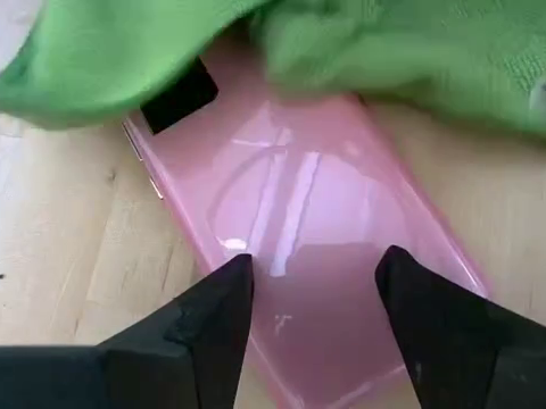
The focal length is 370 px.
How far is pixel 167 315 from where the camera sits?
0.068 m

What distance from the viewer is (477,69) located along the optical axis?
11.0 centimetres

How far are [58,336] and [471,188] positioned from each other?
138 mm

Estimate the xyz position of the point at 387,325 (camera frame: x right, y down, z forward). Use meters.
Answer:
(0.034, 0.036, 0.107)

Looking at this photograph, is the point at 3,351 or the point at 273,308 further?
the point at 273,308

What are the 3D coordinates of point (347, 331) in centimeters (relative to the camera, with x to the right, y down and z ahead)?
(2.2, 3.8, 10.8)

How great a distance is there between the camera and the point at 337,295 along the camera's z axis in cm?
11.0

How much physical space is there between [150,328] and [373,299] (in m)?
0.069

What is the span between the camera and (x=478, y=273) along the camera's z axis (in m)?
0.105

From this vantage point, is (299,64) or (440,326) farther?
(299,64)

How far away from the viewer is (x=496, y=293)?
10.5 cm

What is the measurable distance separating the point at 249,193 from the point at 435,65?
0.070m

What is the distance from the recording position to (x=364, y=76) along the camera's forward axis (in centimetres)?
11.5

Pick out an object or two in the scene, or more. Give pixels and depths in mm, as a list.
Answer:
- flat glossy pink phone (308, 227): 114 mm

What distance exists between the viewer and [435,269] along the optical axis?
10.8 centimetres

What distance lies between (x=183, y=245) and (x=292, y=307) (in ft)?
0.131

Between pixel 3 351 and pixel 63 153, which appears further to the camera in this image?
pixel 63 153

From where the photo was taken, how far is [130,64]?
114mm
